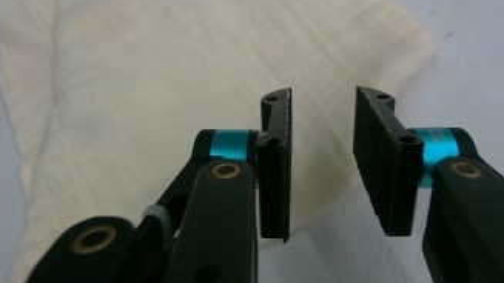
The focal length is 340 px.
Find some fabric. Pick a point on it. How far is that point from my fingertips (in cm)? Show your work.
Where the fingertips would meet: at (315, 123), depth ≈ 11.2 cm
Fabric: at (182, 16), depth ≈ 18.3 cm
Ahead = object depth − fingertip depth = 18.3 − 11.2 = 7.1 cm
Right of the fingertips ≈ -6.7 cm
Down from the fingertips ≈ -5.5 cm
Straight-line distance = √(ahead² + right² + down²) = √(7.1² + (-6.7)² + (-5.5)²) = 11.2 cm
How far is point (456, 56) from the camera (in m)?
0.15
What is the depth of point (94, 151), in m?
0.15
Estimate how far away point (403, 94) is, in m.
0.14
